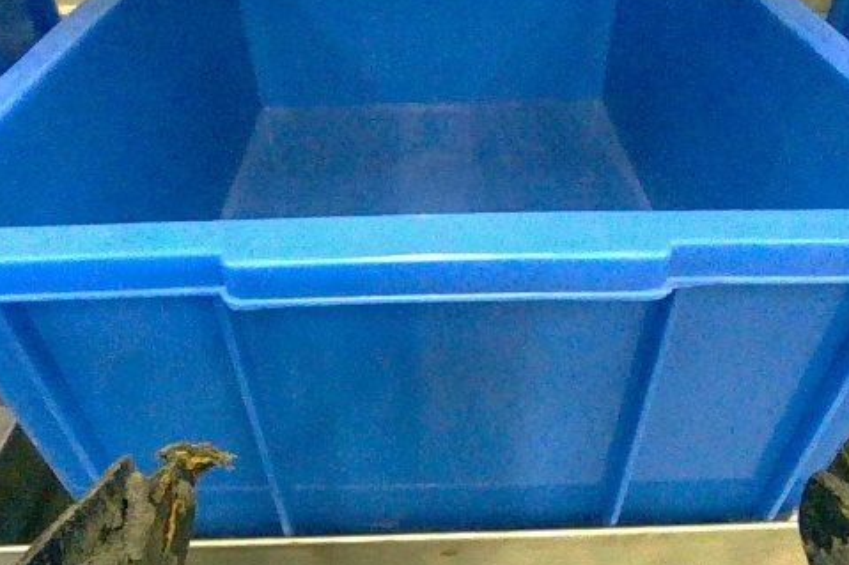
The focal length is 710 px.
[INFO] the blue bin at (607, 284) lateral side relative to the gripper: right
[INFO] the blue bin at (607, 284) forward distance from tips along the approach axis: 9.0 centimeters
